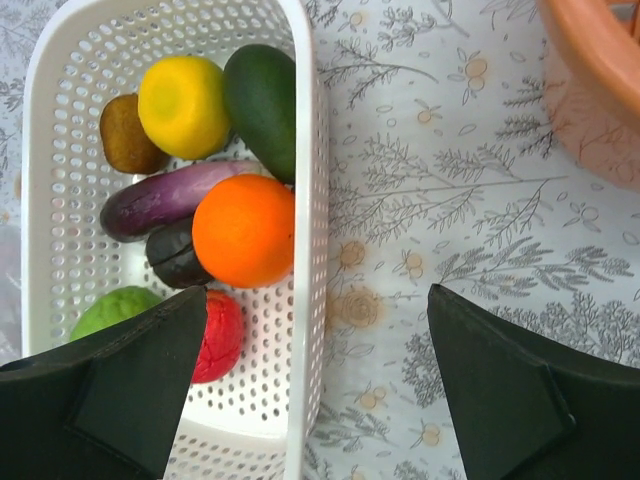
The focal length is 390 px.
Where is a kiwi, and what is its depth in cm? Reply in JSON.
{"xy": [130, 150], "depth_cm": 30.6}
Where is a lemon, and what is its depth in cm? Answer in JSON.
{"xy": [183, 115], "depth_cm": 26.7}
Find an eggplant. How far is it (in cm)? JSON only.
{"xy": [163, 199], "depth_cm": 29.5}
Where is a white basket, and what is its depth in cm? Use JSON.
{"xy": [247, 422], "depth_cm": 31.7}
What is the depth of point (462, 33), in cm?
25.1
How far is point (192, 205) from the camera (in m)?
0.294
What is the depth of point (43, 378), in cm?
6.4
